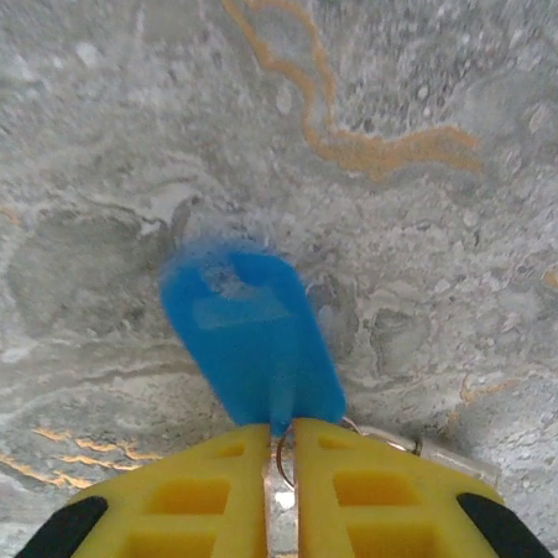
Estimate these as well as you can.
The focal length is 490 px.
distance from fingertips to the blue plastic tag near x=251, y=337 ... 0.02 m
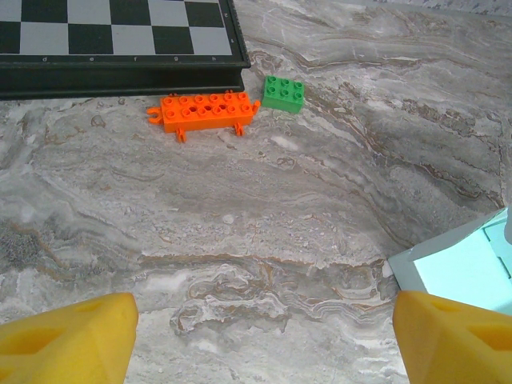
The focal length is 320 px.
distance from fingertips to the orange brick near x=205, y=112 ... 0.27 m
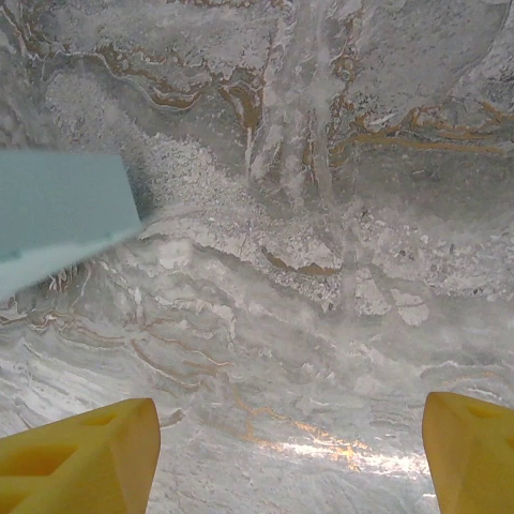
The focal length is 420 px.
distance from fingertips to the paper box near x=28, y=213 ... 0.13 m
